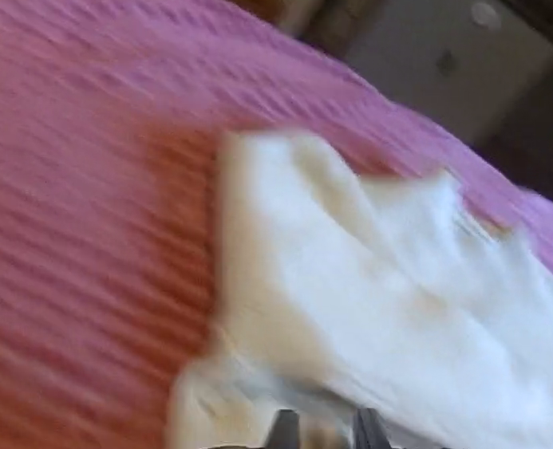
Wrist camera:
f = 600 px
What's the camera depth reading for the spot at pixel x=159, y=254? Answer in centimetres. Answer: About 27.7cm.
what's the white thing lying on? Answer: a pinkish-red ribbed cover
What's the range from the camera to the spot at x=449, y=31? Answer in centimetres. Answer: About 123.7cm.
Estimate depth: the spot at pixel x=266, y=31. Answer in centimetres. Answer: About 48.7cm.
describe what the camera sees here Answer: A blurry, tilted close-up of a crumpled white cloth on a pink-red textured cover, with dark gripper tips at the bottom edge and a dim room behind.
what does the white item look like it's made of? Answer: It looks like soft fabric, maybe a towel or a piece of clothing.
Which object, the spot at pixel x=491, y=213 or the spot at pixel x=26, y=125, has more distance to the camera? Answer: The spot at pixel x=491, y=213.
